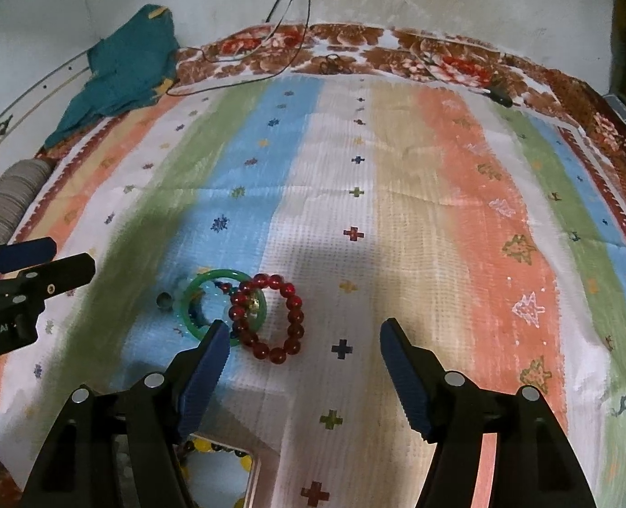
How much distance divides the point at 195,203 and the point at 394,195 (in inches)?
9.22

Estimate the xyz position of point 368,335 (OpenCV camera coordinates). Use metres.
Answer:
(0.044, 0.064, 0.210)

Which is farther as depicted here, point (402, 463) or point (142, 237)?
point (142, 237)

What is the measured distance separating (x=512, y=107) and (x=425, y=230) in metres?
0.531

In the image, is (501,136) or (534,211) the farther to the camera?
(501,136)

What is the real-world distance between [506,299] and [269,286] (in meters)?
0.227

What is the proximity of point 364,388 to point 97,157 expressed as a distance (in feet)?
2.097

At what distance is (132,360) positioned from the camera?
202 mm

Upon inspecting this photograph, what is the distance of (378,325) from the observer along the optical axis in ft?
0.705

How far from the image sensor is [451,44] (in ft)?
1.885

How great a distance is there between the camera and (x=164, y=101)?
21.80 inches

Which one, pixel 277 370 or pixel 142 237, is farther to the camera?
pixel 142 237

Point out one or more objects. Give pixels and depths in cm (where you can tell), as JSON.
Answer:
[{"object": "little grey ring", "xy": [164, 300]}, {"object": "red bead bracelet", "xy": [294, 319]}, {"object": "box", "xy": [250, 482], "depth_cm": 10.3}, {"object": "green bangle", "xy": [202, 281]}]

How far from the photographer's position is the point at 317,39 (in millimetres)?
656

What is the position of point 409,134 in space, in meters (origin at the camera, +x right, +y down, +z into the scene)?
(0.147, -0.181, 0.377)

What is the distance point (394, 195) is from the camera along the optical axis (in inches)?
11.62

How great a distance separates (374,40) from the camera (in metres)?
0.613

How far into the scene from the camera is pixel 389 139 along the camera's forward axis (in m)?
0.369
